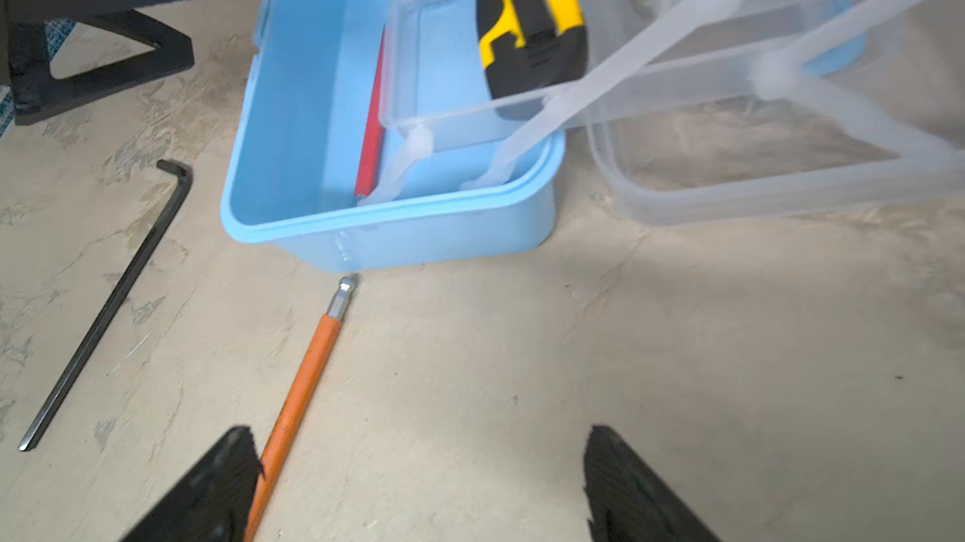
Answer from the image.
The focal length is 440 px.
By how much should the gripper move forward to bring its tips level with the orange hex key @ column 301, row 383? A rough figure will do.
10 cm.
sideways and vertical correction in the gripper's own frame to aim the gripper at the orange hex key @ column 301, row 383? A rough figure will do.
Go 6 cm left and 9 cm down.
